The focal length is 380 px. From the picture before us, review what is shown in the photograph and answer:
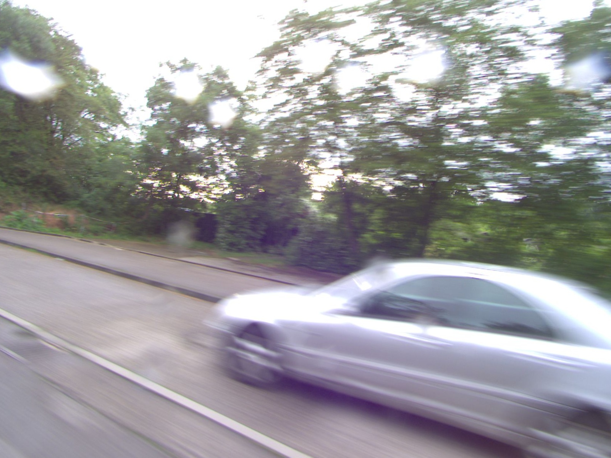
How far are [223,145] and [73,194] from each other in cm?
909

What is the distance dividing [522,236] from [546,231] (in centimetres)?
102

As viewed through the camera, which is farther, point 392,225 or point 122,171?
point 122,171

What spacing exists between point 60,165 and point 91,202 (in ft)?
10.4

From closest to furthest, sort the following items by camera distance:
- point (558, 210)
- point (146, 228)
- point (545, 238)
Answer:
1. point (558, 210)
2. point (545, 238)
3. point (146, 228)

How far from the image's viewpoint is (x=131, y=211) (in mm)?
27476

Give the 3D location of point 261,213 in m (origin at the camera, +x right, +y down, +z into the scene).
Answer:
(-2.61, -0.85, 21.90)

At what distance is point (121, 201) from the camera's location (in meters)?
23.3

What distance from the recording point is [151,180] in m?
21.1

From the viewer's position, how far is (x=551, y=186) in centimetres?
1236

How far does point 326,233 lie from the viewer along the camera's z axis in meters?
18.0

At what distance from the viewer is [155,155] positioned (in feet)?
64.9

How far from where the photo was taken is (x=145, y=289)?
753cm

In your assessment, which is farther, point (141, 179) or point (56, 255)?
point (141, 179)

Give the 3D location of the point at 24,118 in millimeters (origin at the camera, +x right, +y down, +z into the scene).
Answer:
(-16233, -6141, 21564)

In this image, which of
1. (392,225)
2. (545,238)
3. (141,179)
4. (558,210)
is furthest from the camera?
(141,179)

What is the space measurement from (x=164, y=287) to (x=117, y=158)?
2028 centimetres

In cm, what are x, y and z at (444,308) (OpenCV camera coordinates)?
(112, 62, 306)

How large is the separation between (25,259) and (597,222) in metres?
16.4

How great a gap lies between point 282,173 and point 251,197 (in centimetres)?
545

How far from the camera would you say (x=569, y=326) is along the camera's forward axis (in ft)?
9.16

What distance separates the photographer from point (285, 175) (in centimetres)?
1491
